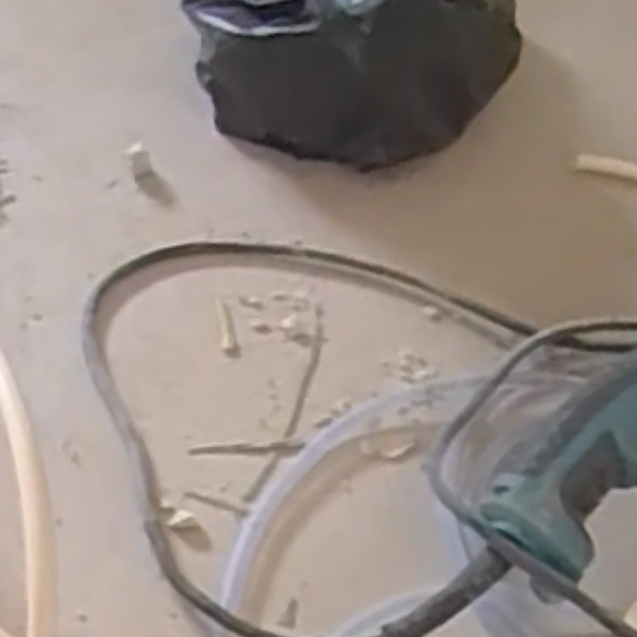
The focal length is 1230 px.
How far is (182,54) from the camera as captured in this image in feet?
2.95

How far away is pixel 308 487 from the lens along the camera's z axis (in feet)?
2.21

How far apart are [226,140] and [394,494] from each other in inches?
12.05

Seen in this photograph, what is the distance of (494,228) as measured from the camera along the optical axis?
88.1 cm

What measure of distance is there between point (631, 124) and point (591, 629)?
1.472 feet

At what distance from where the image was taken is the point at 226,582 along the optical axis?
61.8 cm

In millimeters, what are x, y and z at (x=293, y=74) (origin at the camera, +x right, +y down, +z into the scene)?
(-17, -162, 823)

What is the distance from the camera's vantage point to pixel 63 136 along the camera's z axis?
84.1 cm

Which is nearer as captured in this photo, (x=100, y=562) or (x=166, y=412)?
(x=100, y=562)

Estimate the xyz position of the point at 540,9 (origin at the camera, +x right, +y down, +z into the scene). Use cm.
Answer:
(18.2, -25.4, 104.2)

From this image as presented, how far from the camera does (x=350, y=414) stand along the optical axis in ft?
2.31

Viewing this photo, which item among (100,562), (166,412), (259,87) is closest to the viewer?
(100,562)

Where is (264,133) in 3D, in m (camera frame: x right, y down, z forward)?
(-0.038, -0.127, 0.847)

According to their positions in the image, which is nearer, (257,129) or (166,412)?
(166,412)

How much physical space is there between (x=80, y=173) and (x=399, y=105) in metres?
0.21

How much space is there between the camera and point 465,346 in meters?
0.77

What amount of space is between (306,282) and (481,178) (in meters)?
0.17

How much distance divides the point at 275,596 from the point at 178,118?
381 mm

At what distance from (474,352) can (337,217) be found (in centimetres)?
15.1

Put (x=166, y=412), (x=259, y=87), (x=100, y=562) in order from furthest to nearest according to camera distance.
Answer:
1. (x=259, y=87)
2. (x=166, y=412)
3. (x=100, y=562)

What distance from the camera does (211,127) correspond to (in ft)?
2.85

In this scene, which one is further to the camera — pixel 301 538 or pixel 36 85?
pixel 36 85

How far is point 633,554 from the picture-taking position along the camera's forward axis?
0.65 m
